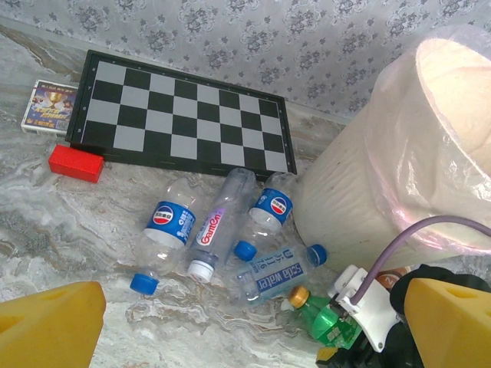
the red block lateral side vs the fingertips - Left.
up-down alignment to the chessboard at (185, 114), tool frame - 3.8 centimeters down.
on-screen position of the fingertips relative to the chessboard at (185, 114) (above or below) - Below.
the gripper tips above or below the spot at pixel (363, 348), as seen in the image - Above.
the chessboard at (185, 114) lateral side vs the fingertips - Left.
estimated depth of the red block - 40.0 centimeters.
